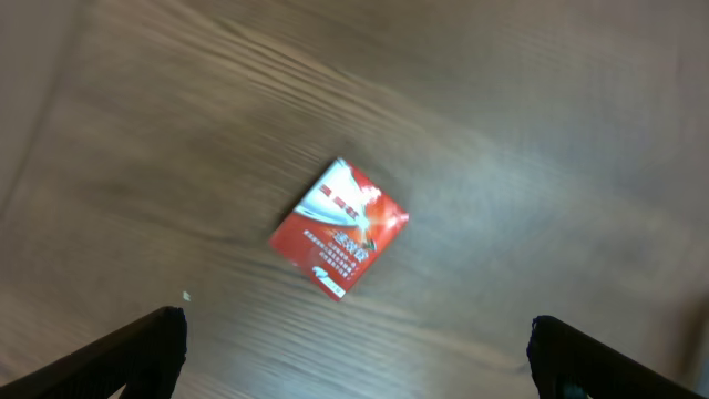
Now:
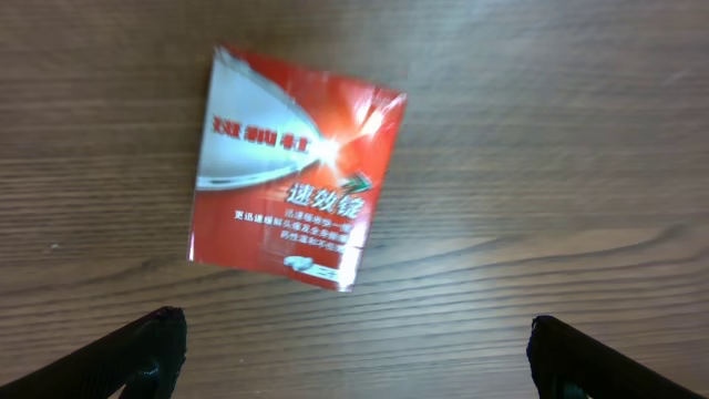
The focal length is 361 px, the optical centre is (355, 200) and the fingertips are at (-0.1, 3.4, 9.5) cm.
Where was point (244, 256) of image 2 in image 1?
[296, 255]
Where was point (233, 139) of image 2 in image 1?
[325, 196]
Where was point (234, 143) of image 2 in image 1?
[325, 198]
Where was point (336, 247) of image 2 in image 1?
[343, 273]
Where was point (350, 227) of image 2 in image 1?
[355, 266]
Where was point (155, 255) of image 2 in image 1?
[237, 236]
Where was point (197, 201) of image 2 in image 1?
[290, 216]
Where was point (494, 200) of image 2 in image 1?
[431, 298]
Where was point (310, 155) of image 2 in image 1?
[355, 221]
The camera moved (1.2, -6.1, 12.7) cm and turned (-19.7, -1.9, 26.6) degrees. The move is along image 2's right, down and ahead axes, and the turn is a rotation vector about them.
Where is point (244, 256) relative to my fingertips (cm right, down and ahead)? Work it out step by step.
Same point in image 1: (296, 255)
Lens distortion: small
Corrected for the turn = (296, 255) rotated by (19.7, 1.9, -26.6) degrees = (310, 152)
Disparity in y = 152 - 256 = -104 px
Pixels from centre = 152 - 200 = -48 px
Depth = (focal length * move down - pixels from centre * move ahead) / disparity = (361 * (-6.1) - (-48) * 12.7) / (-104) = (-2202.1 - (-609.6)) / (-104) = -1592.5 / (-104) = 15.3 cm
Right of the camera = (x - centre x) * depth / focal length = (244 - 355) * 15.3 / 361 = -4.7 cm
Down from the camera = (y - centre y) * depth / focal length = (256 - 200) * 15.3 / 361 = 2.4 cm
From the fingertips = (right, down, depth) - fingertips = (-4.7, 2.4, 15.3) - (-0.1, 3.4, 9.5) = (-4.6, -1.0, 5.8) cm
Between the fingers? no
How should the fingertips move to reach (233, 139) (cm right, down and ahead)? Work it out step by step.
Same point in image 1: (325, 196)
Lens distortion: small
Corrected for the turn = (325, 196) rotated by (19.7, 1.9, -26.6) degrees = (307, 84)
Disparity in x = 307 - 233 = 74 px
Pixels from centre = 307 - 355 = -48 px
Depth = (focal length * move right - pixels from centre * move ahead) / disparity = (361 * 1.2 - (-48) * 12.7) / 74 = (433.2 - (-609.6)) / 74 = 1042.8 / 74 = 14.1 cm
Right of the camera = (x - centre x) * depth / focal length = (233 - 355) * 14.1 / 361 = -4.8 cm
Down from the camera = (y - centre y) * depth / focal length = (139 - 200) * 14.1 / 361 = -2.4 cm
From the fingertips = (right, down, depth) - fingertips = (-4.8, -2.4, 14.1) - (-0.1, 3.4, 9.5) = (-4.7, -5.8, 4.6) cm
Between the fingers? no
